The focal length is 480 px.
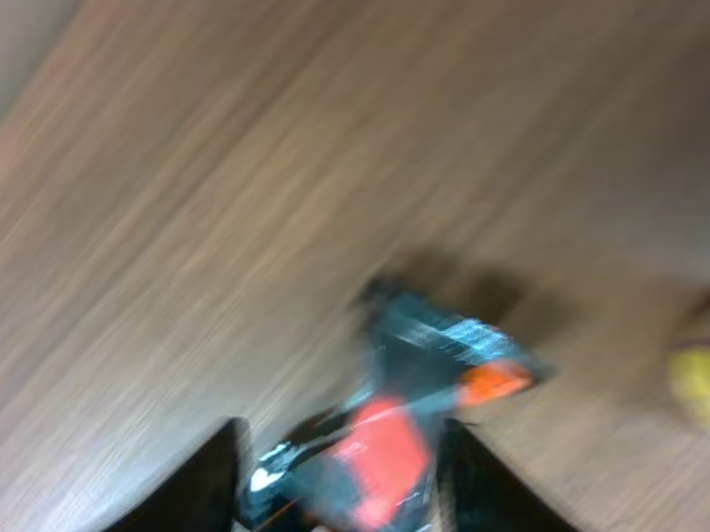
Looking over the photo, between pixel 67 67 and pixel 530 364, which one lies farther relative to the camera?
pixel 67 67

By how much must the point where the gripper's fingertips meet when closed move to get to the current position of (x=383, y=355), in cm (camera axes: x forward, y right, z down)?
(10.5, 1.4, 0.3)

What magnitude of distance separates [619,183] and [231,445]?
193mm

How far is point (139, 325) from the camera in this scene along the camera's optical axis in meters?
0.242

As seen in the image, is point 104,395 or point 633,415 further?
point 104,395

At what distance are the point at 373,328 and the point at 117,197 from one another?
15.5cm

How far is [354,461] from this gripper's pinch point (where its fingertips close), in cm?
11.2

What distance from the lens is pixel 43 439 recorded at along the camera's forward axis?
0.247m

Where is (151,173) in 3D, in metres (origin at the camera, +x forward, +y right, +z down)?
(0.249, -0.107, -0.049)

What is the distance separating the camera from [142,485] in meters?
0.234

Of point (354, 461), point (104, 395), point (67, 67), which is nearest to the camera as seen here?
point (354, 461)

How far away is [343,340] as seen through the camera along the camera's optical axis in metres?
0.223

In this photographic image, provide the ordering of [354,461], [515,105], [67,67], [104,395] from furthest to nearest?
[67,67] → [104,395] → [515,105] → [354,461]

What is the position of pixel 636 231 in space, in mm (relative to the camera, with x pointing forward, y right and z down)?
(203, 118, -15)

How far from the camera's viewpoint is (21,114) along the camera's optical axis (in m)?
0.268

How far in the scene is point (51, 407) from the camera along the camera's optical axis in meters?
0.248

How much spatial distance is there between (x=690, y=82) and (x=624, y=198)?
57 mm

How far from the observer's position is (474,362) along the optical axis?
186mm

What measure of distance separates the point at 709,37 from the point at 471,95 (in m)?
0.100

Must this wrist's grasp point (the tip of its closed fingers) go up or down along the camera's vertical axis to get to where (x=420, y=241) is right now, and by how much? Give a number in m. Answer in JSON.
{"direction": "up", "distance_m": 0.046}

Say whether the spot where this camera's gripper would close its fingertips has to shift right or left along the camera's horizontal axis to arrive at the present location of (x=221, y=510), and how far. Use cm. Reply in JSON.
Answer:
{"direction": "left", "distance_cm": 2.1}

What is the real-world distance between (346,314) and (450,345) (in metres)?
0.054

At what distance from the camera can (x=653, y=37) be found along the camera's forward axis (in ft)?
0.685

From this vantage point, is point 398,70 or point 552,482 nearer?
point 552,482

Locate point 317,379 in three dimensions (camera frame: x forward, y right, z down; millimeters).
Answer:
(223, -18, 53)

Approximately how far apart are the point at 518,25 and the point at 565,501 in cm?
21.0

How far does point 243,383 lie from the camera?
0.753 ft
